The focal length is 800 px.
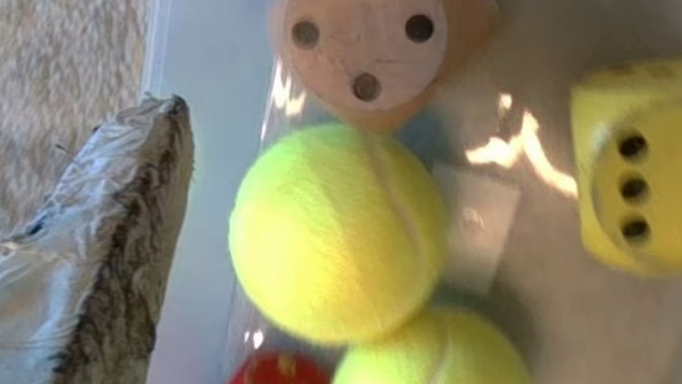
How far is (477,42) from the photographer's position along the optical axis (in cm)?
23.8

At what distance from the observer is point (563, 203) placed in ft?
0.898

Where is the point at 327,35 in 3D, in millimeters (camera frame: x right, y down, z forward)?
(-4, -45, 227)

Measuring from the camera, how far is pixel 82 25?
0.316m

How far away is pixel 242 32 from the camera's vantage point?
0.973ft

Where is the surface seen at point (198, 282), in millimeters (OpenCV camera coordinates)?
(-58, 37, 327)

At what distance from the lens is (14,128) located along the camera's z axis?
33.4cm

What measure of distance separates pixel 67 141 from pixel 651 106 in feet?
0.745

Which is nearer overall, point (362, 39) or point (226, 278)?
point (362, 39)

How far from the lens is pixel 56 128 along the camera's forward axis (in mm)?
329

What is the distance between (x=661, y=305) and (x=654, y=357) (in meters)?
0.020

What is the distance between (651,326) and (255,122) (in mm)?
162

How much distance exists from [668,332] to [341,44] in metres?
0.153

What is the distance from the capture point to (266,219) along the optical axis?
244 mm

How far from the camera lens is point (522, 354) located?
0.289 meters

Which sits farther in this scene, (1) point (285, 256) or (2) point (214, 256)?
(2) point (214, 256)

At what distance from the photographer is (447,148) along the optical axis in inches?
10.91

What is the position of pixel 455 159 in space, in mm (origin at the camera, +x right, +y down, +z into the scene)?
(40, -11, 278)

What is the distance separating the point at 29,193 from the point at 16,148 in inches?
0.75
